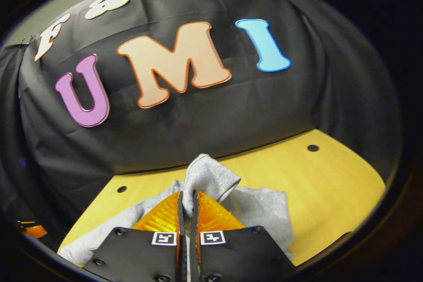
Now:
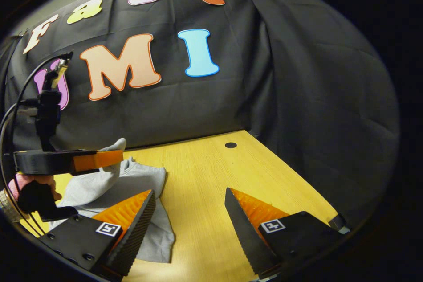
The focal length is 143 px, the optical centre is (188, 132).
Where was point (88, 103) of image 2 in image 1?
[136, 112]
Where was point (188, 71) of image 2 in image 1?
[260, 65]
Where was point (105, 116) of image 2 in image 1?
[165, 126]
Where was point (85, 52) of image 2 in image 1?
[124, 46]
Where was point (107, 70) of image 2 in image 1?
[160, 66]
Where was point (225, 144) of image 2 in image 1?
[307, 148]
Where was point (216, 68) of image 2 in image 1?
[287, 62]
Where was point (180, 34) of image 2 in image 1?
[238, 24]
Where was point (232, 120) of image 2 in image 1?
[308, 119]
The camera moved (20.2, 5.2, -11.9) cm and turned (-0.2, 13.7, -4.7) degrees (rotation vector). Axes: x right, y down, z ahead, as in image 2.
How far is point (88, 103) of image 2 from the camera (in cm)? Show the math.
Match in image 1: (136, 112)
Lens distortion: too large to triangulate
Estimated depth ≈ 58.2 cm
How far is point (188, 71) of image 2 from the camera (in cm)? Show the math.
Match in image 1: (260, 65)
Lens distortion: too large to triangulate
Estimated depth ≈ 65.3 cm
